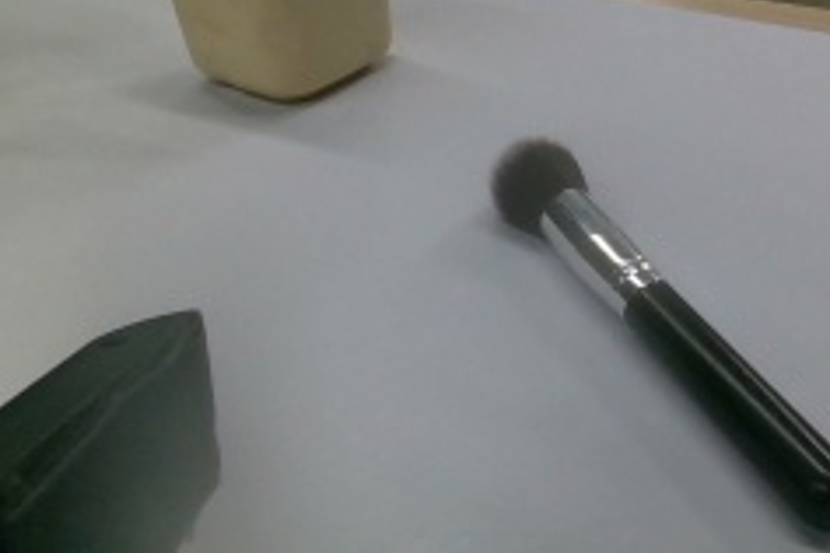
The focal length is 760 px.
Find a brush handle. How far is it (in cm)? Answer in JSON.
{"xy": [817, 481], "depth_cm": 16.6}
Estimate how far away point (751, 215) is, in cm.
27.1
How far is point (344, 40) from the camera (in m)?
0.357
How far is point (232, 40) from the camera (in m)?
0.341
